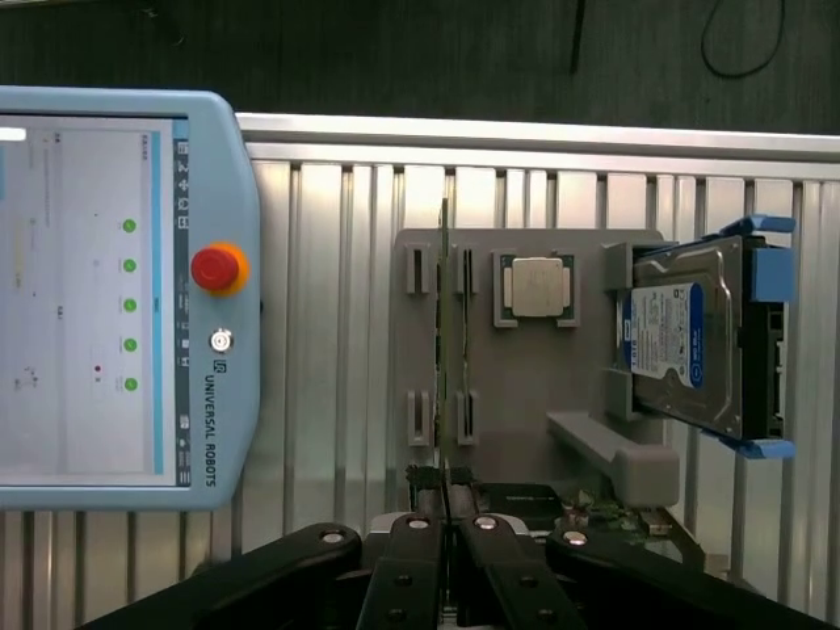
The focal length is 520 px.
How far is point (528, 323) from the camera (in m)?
0.395
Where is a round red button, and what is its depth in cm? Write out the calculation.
Position in the image: (214, 268)
Opposite edges: (190, 269), (238, 269)
Size in pixels = 238 − 190 = 48 px
True size ≈ 3.0 cm
Depth = focal length × true size / size in pixels = 520 × 3.0 / 48 = 32.5 cm
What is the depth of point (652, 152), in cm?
41.0
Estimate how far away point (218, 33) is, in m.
1.228
